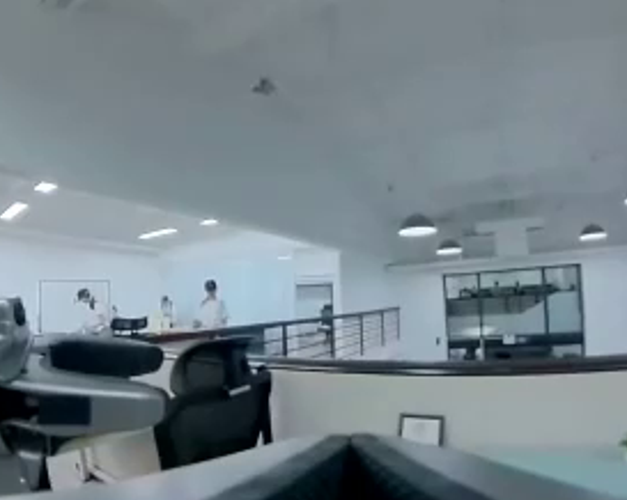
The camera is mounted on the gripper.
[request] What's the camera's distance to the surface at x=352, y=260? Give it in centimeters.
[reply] Around 634 cm.
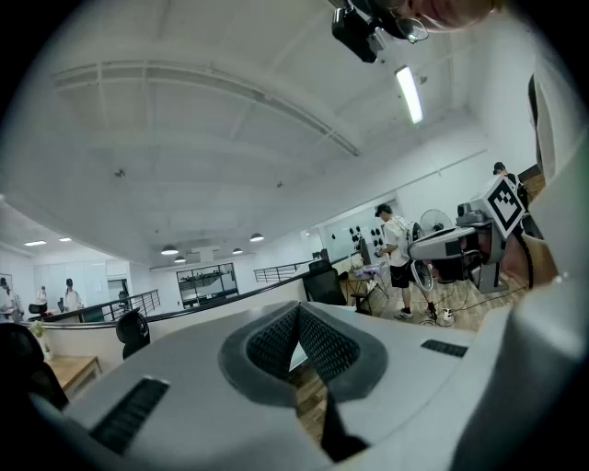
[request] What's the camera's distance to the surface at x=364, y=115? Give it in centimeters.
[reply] Around 214 cm.
